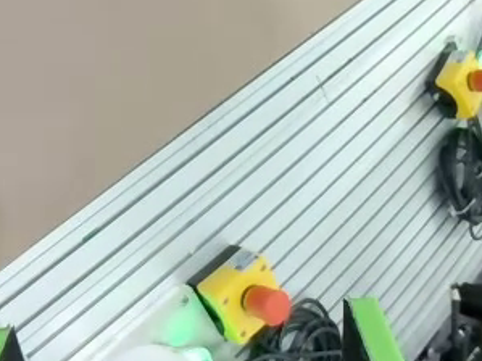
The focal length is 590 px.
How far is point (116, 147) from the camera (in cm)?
43.0
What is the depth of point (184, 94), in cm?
45.6
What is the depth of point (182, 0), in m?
0.448
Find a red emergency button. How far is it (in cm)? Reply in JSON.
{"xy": [266, 305], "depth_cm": 57.6}
